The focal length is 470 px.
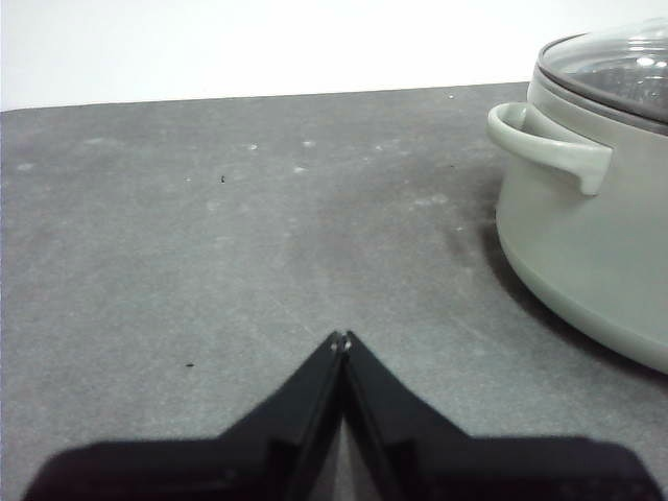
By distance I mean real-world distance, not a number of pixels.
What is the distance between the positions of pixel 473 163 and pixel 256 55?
377 mm

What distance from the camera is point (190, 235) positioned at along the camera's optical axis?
39.3 cm

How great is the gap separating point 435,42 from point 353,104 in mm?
169

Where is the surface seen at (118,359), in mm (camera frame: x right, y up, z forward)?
(-132, -64, 281)

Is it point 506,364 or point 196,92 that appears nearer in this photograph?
point 506,364

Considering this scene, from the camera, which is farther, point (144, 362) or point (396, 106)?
point (396, 106)

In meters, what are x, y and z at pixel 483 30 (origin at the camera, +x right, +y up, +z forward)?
(0.214, 0.332, 0.718)

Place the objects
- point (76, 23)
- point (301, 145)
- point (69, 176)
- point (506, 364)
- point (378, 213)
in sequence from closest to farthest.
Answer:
point (506, 364), point (378, 213), point (69, 176), point (301, 145), point (76, 23)

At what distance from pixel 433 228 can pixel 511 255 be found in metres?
0.099

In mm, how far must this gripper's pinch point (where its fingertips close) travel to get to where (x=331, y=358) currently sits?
23

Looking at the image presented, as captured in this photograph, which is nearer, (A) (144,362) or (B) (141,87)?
(A) (144,362)

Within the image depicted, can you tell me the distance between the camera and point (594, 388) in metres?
0.261

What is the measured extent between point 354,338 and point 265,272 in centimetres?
22.9

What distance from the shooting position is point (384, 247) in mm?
375

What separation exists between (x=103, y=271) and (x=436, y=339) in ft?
0.804

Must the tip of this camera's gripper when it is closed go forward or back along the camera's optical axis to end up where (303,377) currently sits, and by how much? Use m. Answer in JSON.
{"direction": "back", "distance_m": 0.031}

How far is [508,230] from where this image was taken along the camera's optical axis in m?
0.308

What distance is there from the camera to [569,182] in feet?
0.783

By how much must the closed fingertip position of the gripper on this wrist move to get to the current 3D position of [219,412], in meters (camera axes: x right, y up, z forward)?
(-0.064, -0.058, 0.117)

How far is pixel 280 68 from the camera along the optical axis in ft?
2.321

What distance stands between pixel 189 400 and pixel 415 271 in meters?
0.177

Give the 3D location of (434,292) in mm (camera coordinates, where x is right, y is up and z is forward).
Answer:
(64, -29, 329)

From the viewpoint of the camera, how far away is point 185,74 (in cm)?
69.5

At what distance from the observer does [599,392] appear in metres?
0.258

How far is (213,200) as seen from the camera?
44.1 cm

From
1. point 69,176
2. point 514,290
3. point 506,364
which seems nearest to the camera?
point 506,364

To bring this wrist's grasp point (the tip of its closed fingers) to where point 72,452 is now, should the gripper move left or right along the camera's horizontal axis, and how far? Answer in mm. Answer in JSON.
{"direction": "left", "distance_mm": 31}
